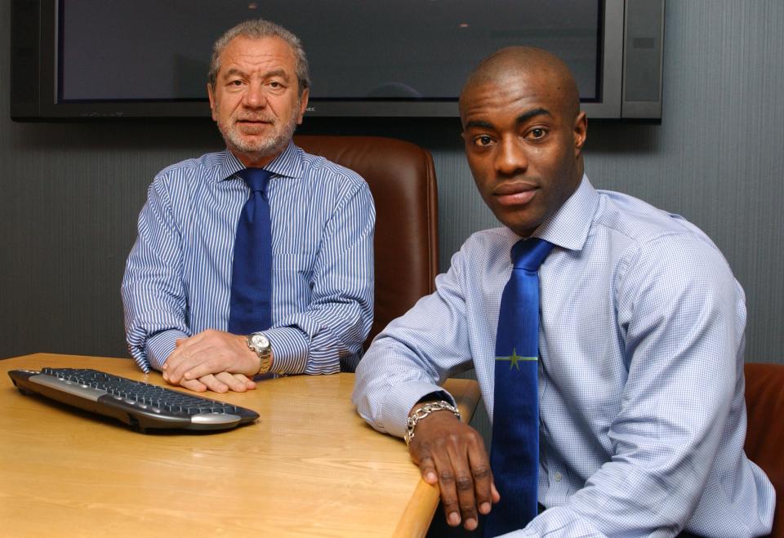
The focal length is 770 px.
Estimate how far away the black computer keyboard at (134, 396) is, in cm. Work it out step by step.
Edges: (7, 373), (231, 428)
Real size ≈ 29.6 cm
Size in the image = sqrt((231 - 7)^2 + (428 - 373)^2) = 231 px
Distance = focal length * real size / size in the image = 770 * 29.6 / 231 = 98.7 cm
